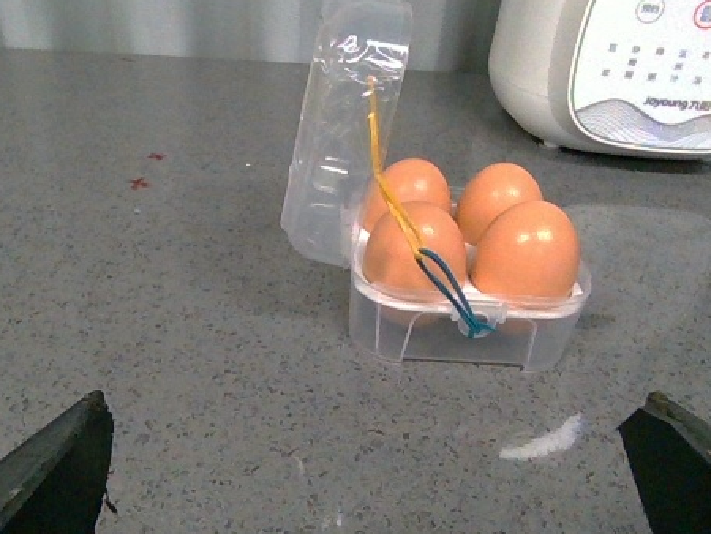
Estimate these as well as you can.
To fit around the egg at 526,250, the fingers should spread 41 mm.
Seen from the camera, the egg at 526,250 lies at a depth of 244 mm.
